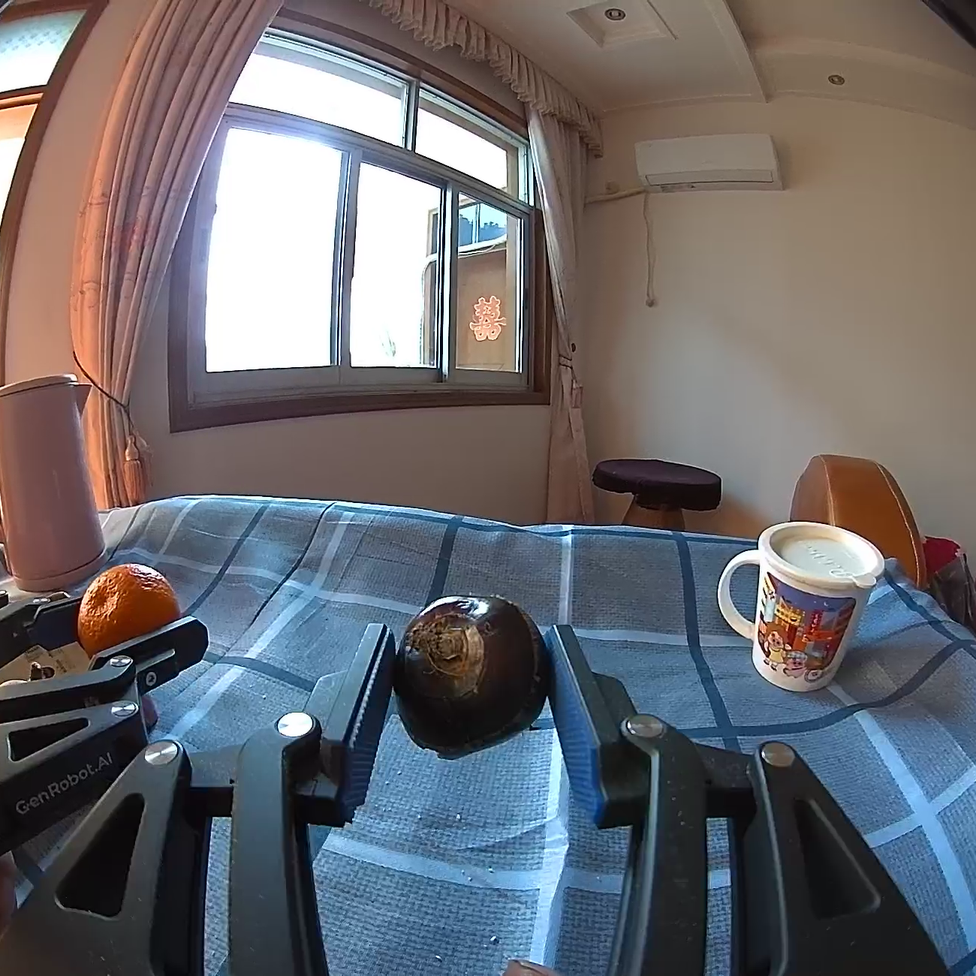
The dark round fruit seen at 470,665 less wide than 6.8cm? True or false? -> true
Can you measure the white cartoon mug seen at 820,574 to the dark round fruit seen at 470,665 (centimeters)? -> 24.4cm
Need the closer of the dark round fruit seen at 470,665 and the white cartoon mug seen at 820,574 to the camera. -> the dark round fruit
